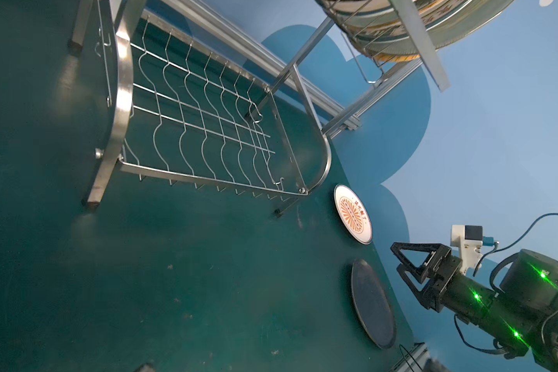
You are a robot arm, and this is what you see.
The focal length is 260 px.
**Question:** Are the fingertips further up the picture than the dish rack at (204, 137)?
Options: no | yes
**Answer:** no

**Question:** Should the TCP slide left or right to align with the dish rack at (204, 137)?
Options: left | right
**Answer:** left

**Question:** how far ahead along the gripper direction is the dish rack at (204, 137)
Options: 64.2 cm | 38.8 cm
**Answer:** 38.8 cm

